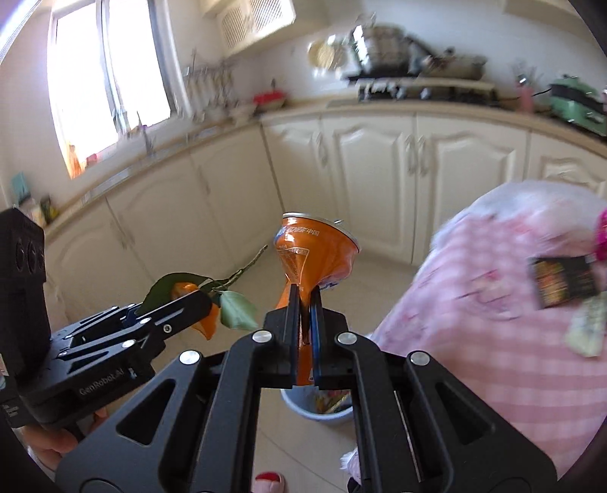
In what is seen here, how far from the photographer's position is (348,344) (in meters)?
0.071

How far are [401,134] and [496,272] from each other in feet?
2.328

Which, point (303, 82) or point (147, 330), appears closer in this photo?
point (147, 330)

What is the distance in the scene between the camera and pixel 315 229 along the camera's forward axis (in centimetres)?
11.9

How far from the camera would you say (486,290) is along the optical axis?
0.462 feet

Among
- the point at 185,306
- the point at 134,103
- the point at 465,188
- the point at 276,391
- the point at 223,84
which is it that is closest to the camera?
the point at 185,306

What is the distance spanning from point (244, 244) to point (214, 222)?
0.240m

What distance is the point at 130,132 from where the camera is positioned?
99.0 cm

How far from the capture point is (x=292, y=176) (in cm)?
122.8

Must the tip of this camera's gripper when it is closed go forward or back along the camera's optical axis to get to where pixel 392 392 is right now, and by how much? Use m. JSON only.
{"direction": "back", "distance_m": 0.080}

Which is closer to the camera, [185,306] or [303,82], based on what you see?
[185,306]

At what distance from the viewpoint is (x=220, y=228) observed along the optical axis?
1.151 meters

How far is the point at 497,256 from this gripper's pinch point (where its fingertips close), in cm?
18.1

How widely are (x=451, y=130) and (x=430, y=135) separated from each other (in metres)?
0.082

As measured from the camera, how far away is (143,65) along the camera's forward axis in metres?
1.045

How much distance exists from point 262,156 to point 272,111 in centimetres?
59.2

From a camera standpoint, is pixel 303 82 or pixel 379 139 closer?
pixel 379 139

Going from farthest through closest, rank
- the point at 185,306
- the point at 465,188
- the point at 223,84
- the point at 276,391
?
the point at 223,84, the point at 276,391, the point at 465,188, the point at 185,306

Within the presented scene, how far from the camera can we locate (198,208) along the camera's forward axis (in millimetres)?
1025

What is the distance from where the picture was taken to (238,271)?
1205mm

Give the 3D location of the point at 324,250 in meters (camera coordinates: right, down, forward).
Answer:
(0.009, 0.008, 0.114)

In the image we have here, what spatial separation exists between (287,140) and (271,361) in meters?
1.159

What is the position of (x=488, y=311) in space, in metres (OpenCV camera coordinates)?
(0.134, 0.057, 0.125)

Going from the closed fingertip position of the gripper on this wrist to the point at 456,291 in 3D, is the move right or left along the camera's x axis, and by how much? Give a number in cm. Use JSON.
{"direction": "right", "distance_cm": 11.7}

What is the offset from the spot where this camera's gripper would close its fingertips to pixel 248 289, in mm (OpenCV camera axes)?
(-307, 264, 1095)

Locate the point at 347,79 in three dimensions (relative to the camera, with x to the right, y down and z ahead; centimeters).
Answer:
(18.8, -68.4, 85.9)

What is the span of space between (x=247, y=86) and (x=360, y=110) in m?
1.272
